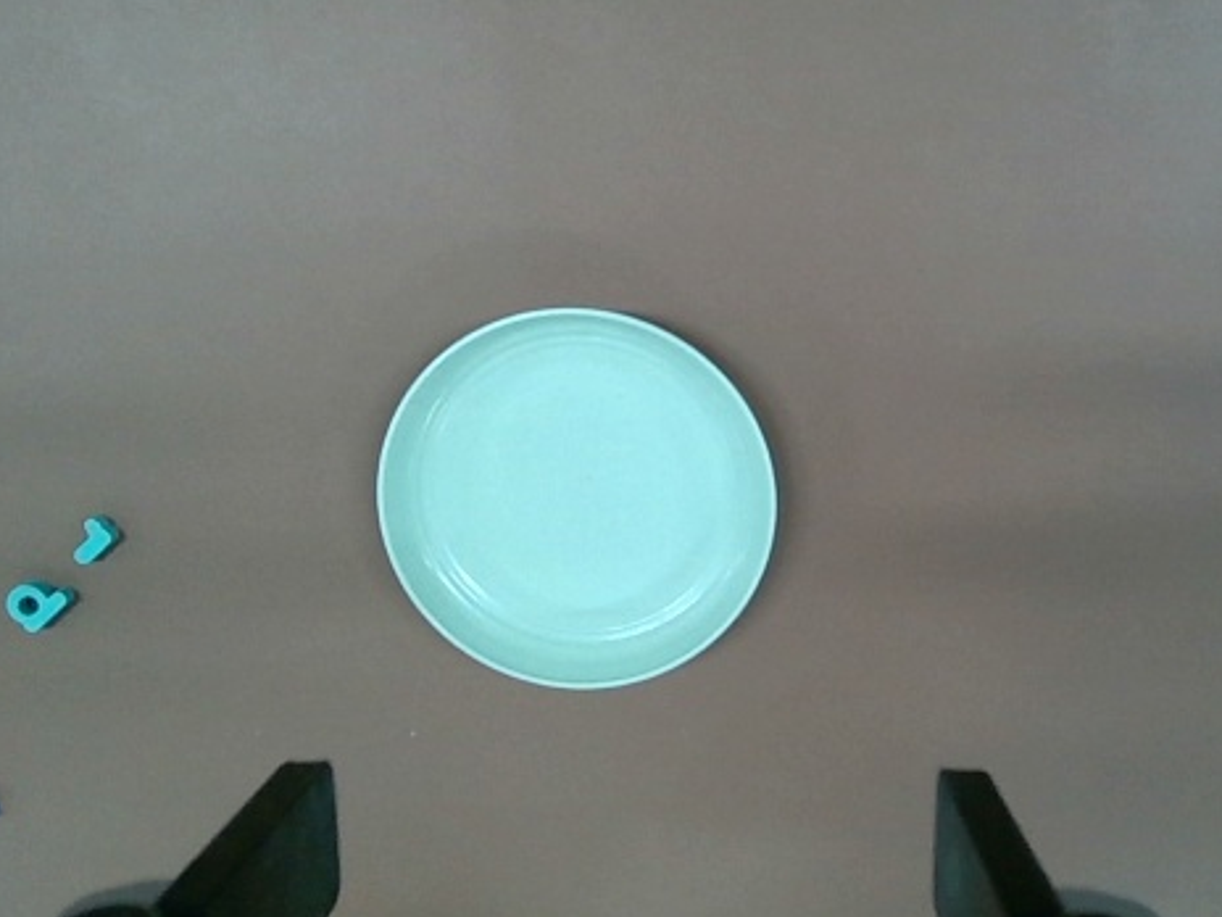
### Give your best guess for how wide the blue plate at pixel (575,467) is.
approximately 199 mm

